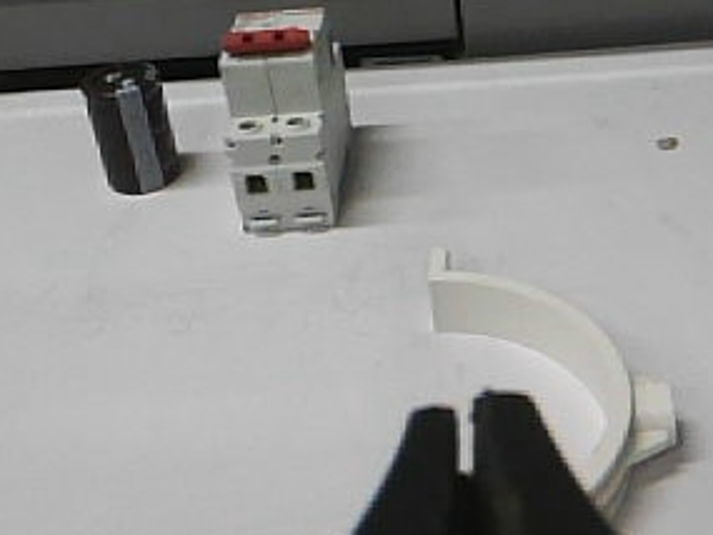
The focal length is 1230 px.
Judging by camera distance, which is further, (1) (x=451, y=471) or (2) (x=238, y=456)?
(2) (x=238, y=456)

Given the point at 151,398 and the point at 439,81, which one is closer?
the point at 151,398

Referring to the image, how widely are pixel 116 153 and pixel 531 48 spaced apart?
0.643ft

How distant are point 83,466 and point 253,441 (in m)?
0.050

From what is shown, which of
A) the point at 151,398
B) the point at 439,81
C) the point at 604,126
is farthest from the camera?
the point at 439,81

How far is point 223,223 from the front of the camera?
0.481 metres

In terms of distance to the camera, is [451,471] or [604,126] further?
[604,126]

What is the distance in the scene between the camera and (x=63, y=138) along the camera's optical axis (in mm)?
555

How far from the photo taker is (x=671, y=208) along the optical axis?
0.447m

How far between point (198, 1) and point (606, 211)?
225mm

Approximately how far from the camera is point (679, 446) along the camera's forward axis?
35.0cm

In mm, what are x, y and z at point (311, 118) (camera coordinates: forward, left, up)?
(448, 16, 54)

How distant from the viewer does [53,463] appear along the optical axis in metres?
0.383

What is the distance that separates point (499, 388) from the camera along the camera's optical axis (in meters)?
0.381

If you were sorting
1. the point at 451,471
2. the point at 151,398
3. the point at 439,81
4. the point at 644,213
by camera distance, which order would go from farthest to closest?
the point at 439,81
the point at 644,213
the point at 151,398
the point at 451,471

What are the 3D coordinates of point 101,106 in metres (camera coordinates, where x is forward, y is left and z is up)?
(0.490, 0.100, 0.064)

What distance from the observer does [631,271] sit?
1.376 ft

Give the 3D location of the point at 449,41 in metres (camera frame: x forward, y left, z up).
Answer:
(0.567, -0.043, 0.105)

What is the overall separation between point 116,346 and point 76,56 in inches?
8.45

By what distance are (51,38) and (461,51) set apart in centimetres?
19.3

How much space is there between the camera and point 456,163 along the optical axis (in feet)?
1.622

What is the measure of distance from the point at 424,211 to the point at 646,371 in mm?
123

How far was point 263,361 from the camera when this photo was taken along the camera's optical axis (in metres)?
0.408
